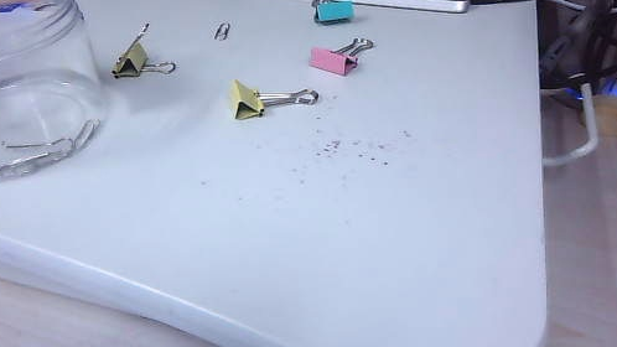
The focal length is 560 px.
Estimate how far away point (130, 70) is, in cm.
35.3
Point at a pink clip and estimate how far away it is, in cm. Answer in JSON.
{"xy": [337, 62], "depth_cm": 34.0}
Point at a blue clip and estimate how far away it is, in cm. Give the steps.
Pixel: (330, 13)
Edge pixels: (316, 11), (353, 11)
Apparent size = 353 - 316 = 37 px
Actual size ≈ 2.7 cm
Depth = focal length × actual size / apparent size = 560 × 2.7 / 37 = 40.9 cm
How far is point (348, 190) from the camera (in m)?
0.25
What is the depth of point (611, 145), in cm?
37.4
